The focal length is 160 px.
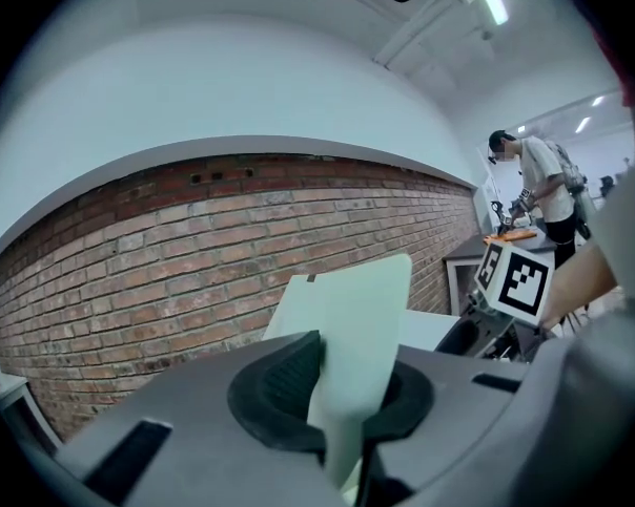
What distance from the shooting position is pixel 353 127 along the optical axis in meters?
0.64

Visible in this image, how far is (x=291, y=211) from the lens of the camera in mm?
615

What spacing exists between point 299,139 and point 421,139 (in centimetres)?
111.3

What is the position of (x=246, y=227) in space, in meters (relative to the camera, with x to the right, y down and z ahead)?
(-0.252, -0.093, 0.539)

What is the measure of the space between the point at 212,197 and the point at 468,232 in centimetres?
251.4

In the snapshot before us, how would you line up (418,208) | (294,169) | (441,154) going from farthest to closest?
(441,154) → (418,208) → (294,169)

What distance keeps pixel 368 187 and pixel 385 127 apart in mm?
414

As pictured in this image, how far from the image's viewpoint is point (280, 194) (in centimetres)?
60.4

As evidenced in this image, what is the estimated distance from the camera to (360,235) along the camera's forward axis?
0.74 m

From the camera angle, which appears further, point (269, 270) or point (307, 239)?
point (307, 239)

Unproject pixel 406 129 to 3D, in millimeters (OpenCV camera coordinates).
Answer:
(627, -900, 879)

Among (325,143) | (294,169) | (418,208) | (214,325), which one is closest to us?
(214,325)

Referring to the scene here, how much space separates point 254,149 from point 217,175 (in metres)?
0.17

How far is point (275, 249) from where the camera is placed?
1.880 ft

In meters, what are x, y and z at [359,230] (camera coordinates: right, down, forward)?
(0.199, -0.112, 0.744)

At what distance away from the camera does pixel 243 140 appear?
44.5 centimetres

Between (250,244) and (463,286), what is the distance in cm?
178.1

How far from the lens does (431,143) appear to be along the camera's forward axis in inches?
41.61

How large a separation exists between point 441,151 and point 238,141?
5.630ft

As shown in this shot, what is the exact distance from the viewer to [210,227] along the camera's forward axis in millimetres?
490

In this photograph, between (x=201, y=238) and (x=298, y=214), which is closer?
(x=201, y=238)

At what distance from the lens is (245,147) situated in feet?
1.59

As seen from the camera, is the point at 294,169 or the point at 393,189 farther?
the point at 393,189
